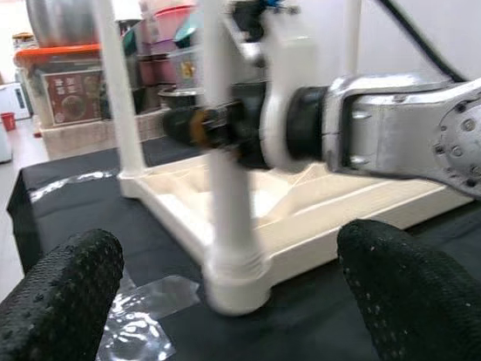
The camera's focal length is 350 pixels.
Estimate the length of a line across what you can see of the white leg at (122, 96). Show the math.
True span ≈ 2.9 cm
Edge pixels: (110, 99), (132, 95)
Apparent span = √((132 − 110)² + (99 − 95)²) = 22 px
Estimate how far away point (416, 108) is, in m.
0.170
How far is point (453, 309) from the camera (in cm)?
6.0
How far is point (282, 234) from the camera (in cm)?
32.2
